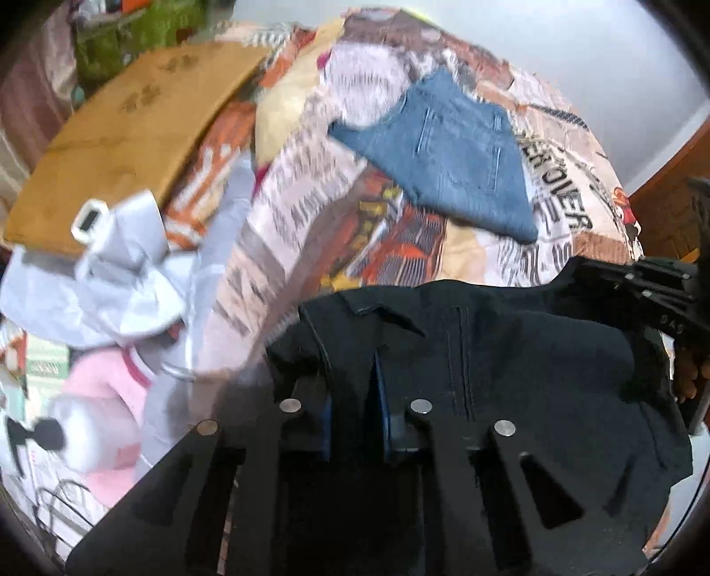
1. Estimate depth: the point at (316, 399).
83 millimetres
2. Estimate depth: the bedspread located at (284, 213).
183 millimetres
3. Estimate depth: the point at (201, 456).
51 millimetres
